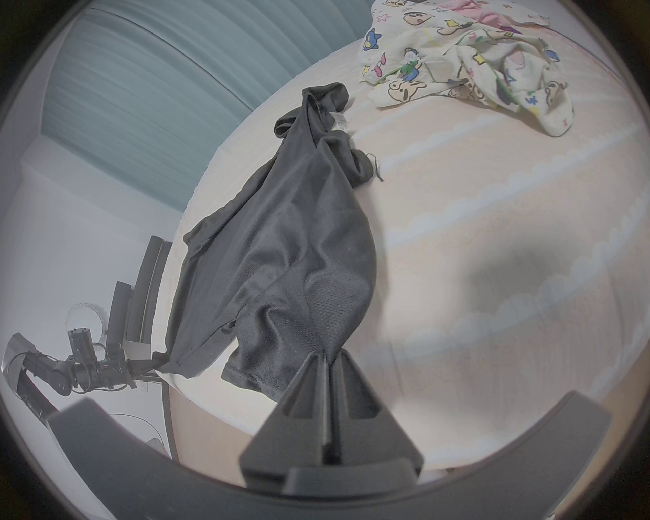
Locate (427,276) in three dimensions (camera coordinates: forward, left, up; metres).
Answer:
(0.103, -0.066, -0.010)

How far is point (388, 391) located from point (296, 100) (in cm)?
66.8

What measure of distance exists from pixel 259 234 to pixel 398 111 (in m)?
0.230

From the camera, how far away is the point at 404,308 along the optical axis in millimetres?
104

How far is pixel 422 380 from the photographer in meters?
0.083

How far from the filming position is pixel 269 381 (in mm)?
123

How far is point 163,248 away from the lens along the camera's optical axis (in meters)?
1.611

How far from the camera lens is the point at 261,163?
0.328 meters

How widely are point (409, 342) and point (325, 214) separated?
0.337ft

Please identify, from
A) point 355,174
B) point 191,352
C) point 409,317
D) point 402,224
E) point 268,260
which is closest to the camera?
point 409,317

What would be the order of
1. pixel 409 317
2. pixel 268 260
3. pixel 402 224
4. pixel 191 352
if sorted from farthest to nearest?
pixel 191 352 → pixel 268 260 → pixel 402 224 → pixel 409 317

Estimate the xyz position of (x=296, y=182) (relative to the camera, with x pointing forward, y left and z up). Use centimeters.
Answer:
(19.7, 3.3, 9.3)

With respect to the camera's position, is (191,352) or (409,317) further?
(191,352)

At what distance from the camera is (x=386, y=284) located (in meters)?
0.116

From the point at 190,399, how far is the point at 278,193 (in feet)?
1.250

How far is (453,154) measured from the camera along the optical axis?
115 mm

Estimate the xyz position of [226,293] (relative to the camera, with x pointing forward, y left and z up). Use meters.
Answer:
(0.198, 0.121, -0.041)

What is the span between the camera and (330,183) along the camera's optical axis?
0.135 m

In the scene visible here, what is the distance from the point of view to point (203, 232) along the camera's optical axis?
1.170ft

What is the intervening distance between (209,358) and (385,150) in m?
0.333

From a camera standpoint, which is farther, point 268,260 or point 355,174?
point 268,260

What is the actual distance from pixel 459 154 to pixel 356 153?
0.094 meters

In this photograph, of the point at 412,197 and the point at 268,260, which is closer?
the point at 412,197
